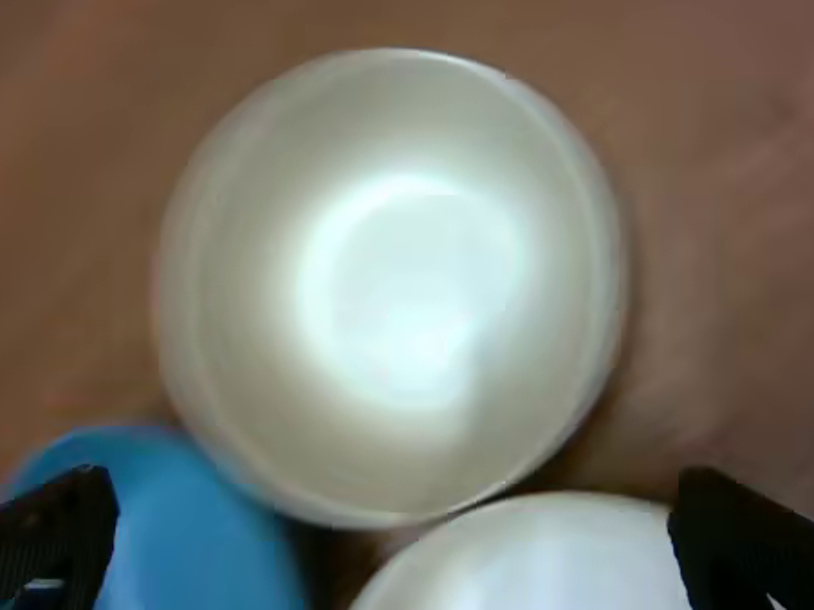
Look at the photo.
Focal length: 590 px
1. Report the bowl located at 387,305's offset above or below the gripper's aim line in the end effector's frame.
5.0 centimeters down
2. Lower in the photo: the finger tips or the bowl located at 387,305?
the finger tips
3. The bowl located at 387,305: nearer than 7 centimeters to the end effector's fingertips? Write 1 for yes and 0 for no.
0
